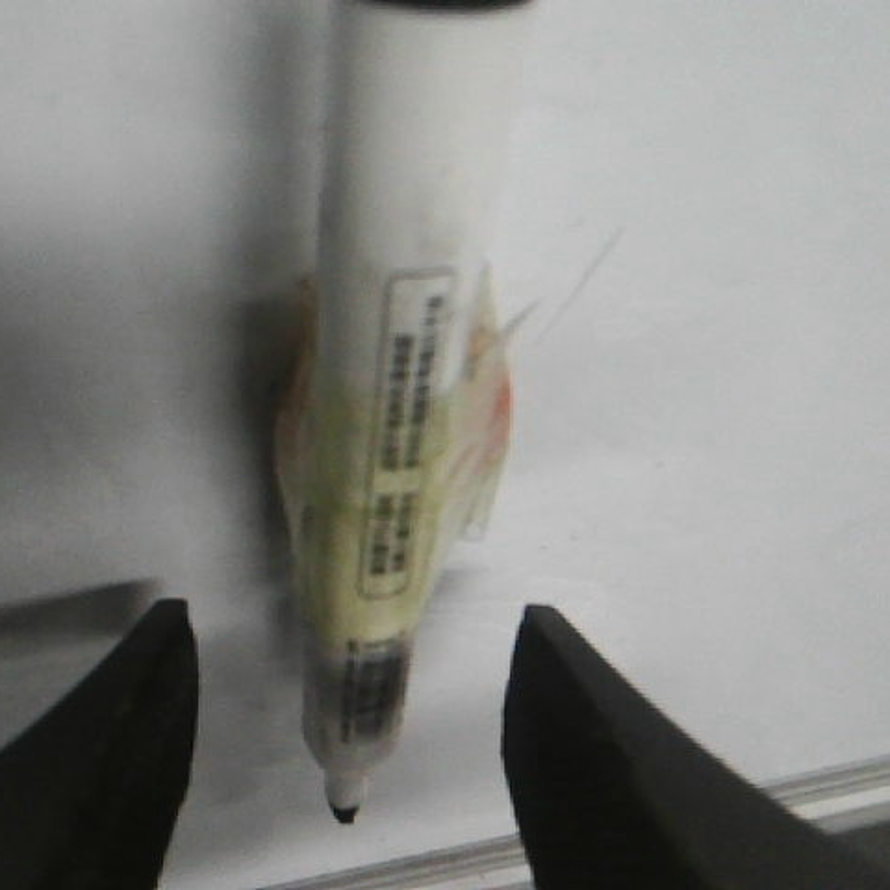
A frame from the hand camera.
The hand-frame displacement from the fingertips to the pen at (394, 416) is 0 centimeters right, 4 centimeters up and 1 centimeter back.
